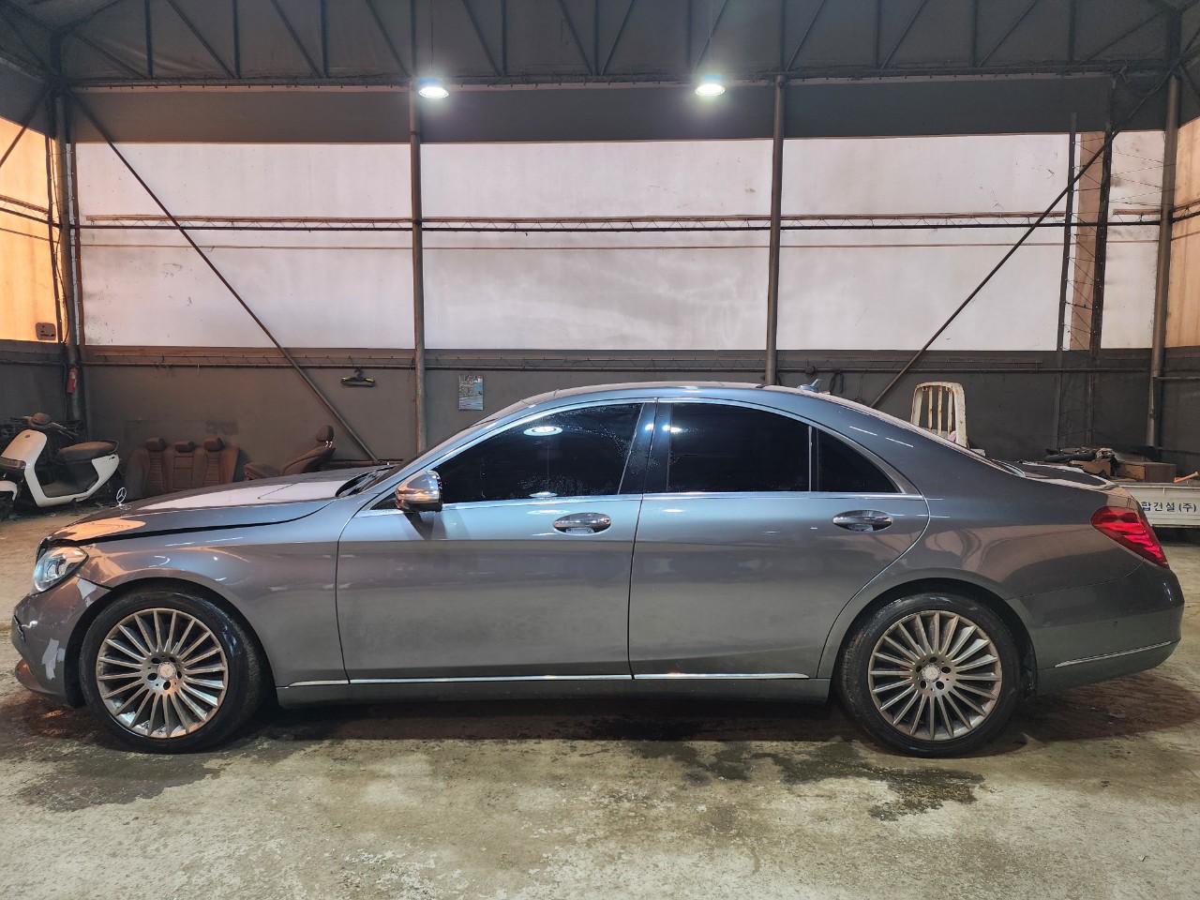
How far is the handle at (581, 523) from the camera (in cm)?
306.0
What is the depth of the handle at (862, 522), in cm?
304.7
